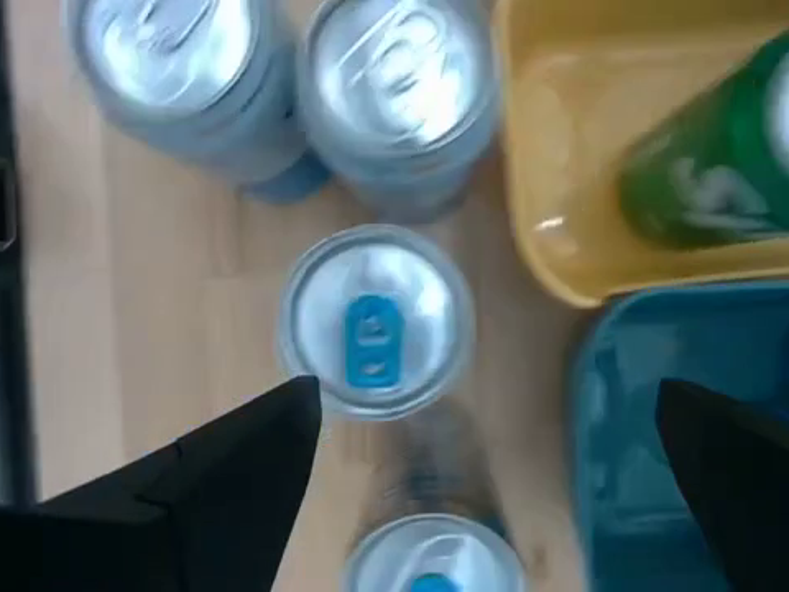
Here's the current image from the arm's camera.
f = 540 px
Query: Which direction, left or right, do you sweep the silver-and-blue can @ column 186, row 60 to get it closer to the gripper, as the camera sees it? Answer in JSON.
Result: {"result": "right"}
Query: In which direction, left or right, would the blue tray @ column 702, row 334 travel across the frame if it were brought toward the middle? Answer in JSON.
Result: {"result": "left"}
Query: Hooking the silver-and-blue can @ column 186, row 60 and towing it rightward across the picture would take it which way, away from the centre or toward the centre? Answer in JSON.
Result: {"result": "toward the centre"}
